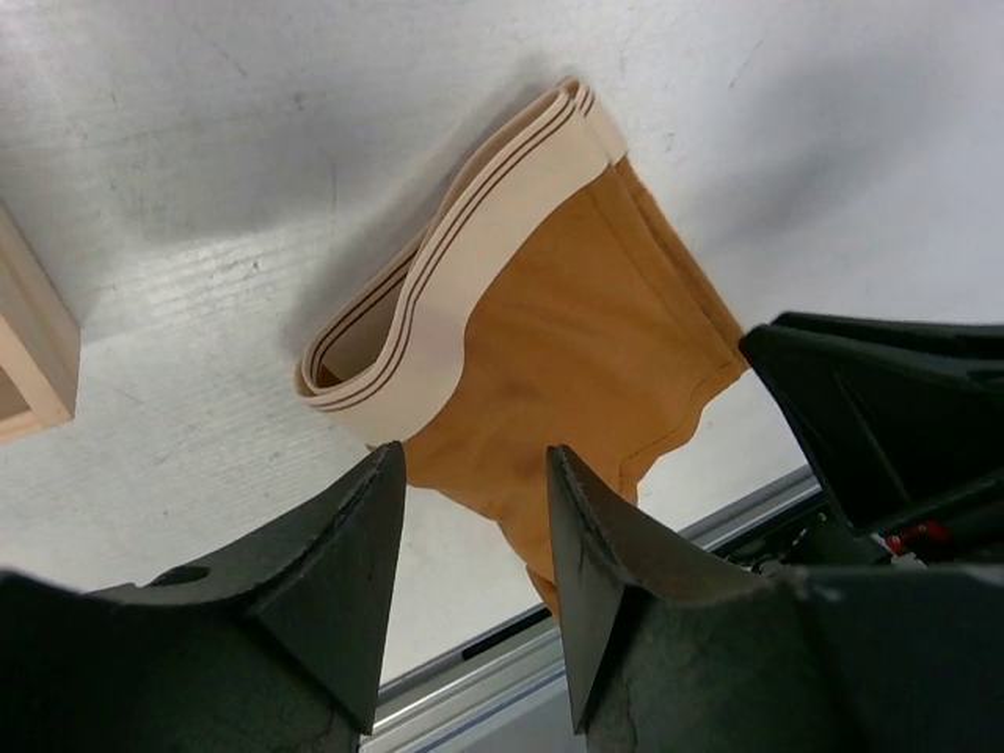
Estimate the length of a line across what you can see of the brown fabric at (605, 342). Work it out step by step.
Real size ≈ 15.2 cm
Edge pixels: (475, 511), (681, 244)
Size in pixels = √((681 − 475)² + (511 − 244)²) = 337 px
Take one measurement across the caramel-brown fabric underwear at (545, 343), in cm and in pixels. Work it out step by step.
Real size ≈ 15.3 cm
Edge pixels: (424, 487), (658, 210)
Size in pixels = √((658 − 424)² + (487 − 210)²) = 363 px
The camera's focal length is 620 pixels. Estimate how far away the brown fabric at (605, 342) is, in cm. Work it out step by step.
Depth = focal length × real size / size in pixels = 620 × 15.2 / 337 = 28.0 cm
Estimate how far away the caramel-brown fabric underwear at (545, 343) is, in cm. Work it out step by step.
Depth = focal length × real size / size in pixels = 620 × 15.3 / 363 = 26.1 cm
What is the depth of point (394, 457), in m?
0.132
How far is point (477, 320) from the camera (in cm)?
24.7
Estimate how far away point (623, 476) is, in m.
0.339
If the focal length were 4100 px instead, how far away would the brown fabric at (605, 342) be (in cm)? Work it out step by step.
Depth = focal length × real size / size in pixels = 4100 × 15.2 / 337 = 184.9 cm
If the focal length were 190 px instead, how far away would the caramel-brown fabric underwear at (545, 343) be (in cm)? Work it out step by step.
Depth = focal length × real size / size in pixels = 190 × 15.3 / 363 = 8.0 cm
